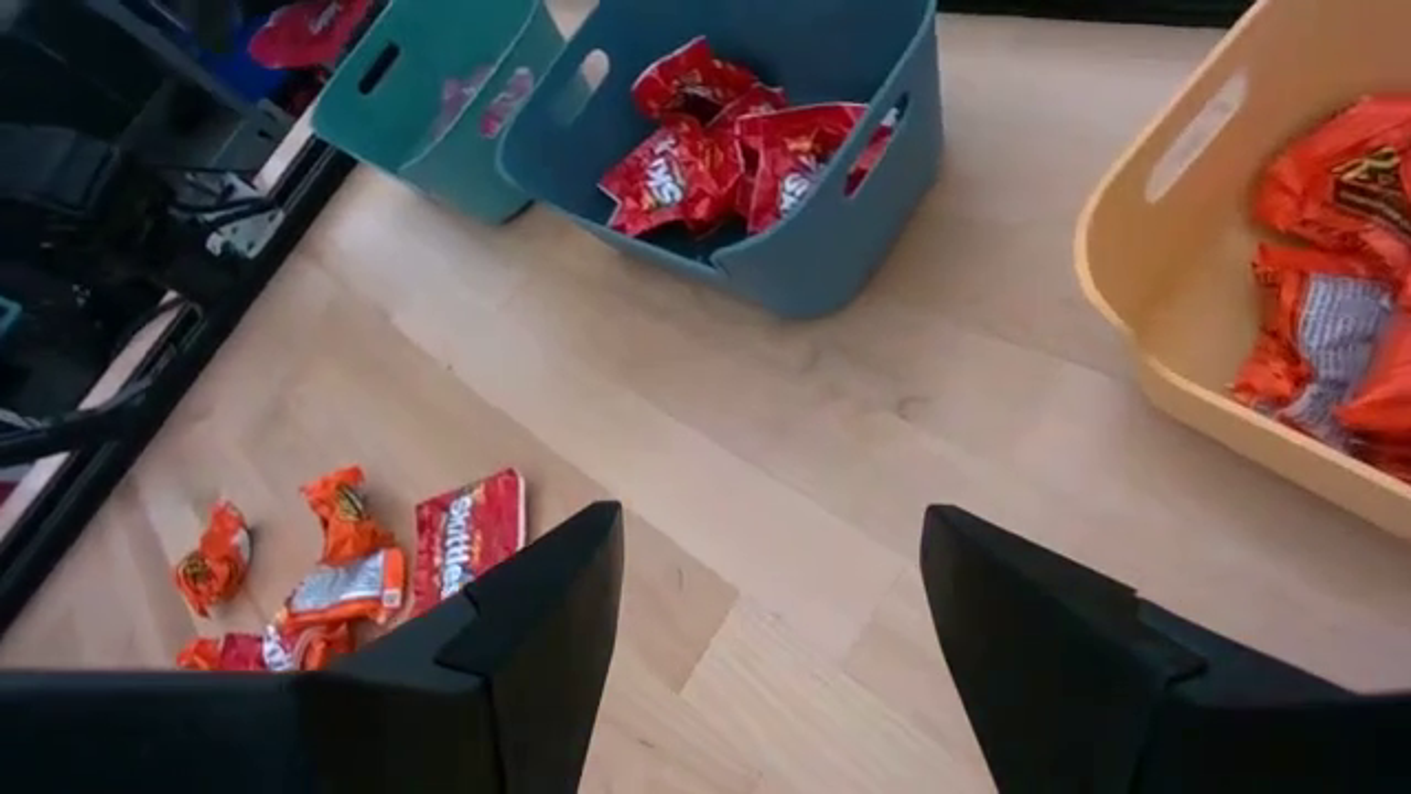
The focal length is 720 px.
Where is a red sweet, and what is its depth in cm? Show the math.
Pixel: (688, 84)
Edge pixels: (648, 116), (721, 60)
Span in pixels = sqrt((721 - 648)^2 + (116 - 60)^2) = 92 px
Physical span: about 5.1 cm
Depth = focal length * physical span / span in pixels = 720 * 5.1 / 92 = 39.9 cm
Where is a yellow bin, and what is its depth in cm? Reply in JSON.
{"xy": [1310, 54], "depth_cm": 21.4}
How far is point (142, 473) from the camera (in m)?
0.59
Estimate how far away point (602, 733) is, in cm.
29.3
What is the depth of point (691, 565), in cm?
30.6
